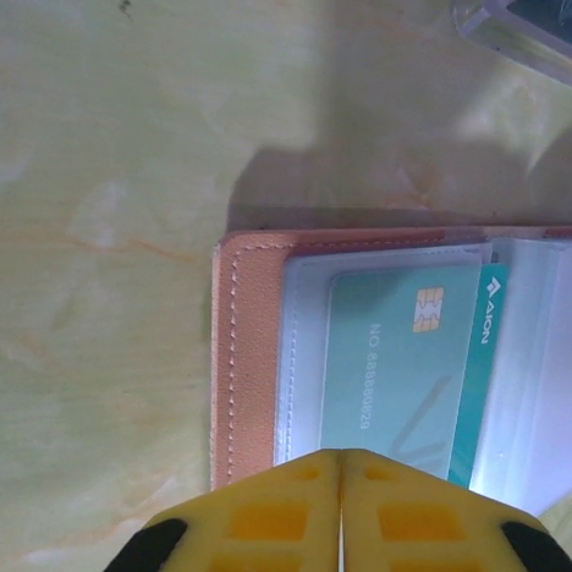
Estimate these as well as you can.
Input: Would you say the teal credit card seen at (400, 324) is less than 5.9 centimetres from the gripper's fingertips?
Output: Yep
